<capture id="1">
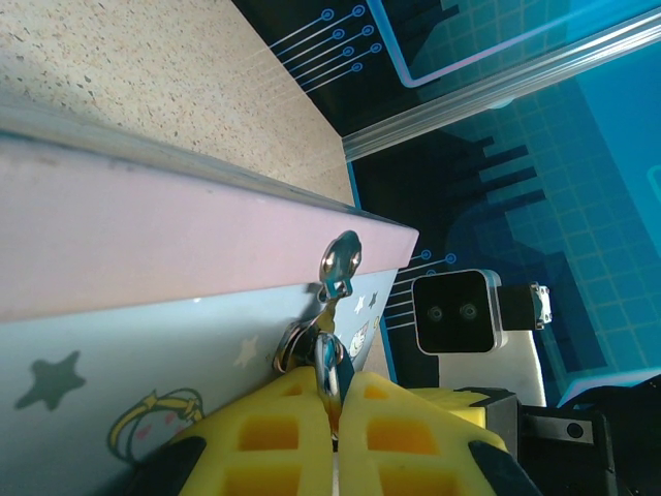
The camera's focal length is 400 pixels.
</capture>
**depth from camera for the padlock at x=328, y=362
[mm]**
Around 81 mm.

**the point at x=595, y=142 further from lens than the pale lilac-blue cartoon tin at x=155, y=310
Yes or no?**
Yes.

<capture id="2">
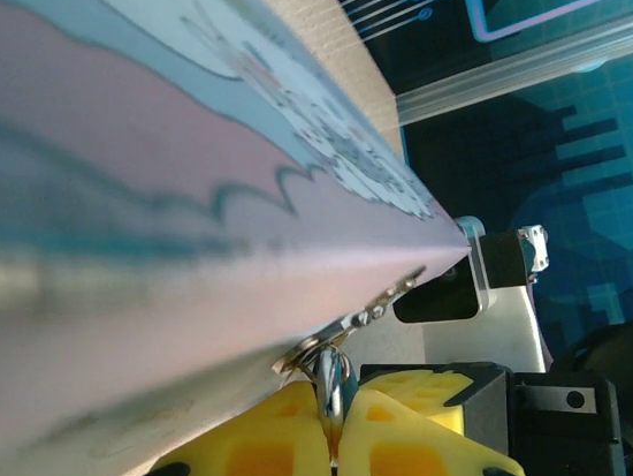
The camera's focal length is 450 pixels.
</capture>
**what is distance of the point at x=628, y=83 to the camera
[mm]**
Around 639 mm.

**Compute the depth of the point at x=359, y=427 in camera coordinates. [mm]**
Around 73 mm.

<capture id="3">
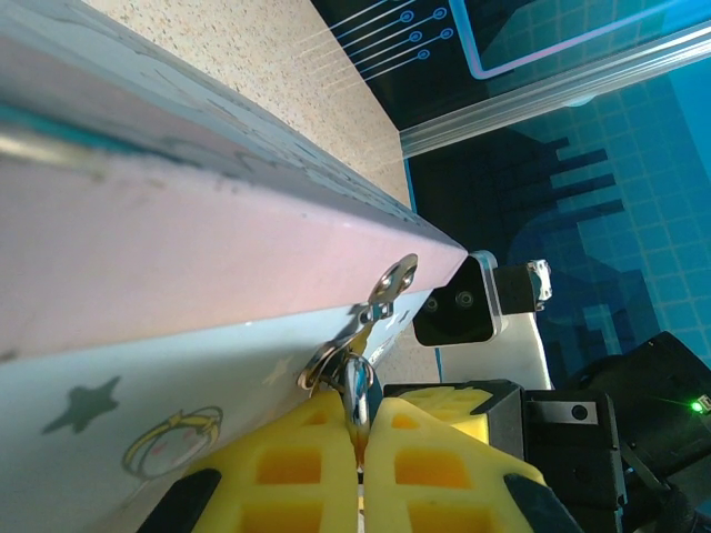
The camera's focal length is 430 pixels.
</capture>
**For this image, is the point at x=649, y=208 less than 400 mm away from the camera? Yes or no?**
No.

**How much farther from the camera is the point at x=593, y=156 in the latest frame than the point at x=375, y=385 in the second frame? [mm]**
509 mm.

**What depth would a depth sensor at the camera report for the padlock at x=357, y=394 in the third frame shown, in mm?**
Around 80 mm.

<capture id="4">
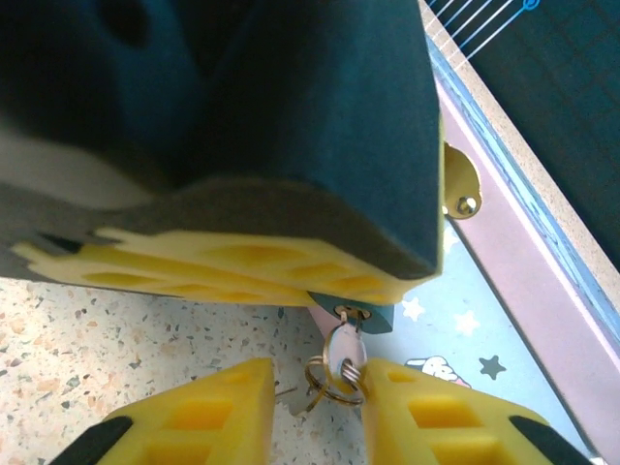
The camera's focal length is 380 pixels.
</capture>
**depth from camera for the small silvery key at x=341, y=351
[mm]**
Around 80 mm.

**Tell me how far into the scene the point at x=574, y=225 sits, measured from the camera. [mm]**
Around 443 mm.

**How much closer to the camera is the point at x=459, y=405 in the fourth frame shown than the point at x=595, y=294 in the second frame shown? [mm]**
528 mm.

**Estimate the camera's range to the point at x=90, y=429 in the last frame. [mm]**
Around 61 mm.

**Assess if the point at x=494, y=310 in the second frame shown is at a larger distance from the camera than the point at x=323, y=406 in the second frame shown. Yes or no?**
Yes.

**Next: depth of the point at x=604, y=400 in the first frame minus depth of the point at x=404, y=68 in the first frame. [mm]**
Around -434 mm.

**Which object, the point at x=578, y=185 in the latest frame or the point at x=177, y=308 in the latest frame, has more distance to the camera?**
The point at x=578, y=185 in the latest frame.

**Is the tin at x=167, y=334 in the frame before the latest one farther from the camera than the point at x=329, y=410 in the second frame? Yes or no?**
No.

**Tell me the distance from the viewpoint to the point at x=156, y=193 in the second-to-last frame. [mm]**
Around 36 mm.

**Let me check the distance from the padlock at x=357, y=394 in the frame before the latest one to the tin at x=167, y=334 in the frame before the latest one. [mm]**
Around 42 mm.

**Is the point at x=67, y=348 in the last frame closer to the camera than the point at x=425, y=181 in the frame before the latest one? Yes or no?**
Yes.

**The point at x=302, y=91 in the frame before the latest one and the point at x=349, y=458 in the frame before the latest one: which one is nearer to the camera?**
The point at x=349, y=458 in the frame before the latest one.

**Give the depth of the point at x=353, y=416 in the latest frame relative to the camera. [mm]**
Around 162 mm.

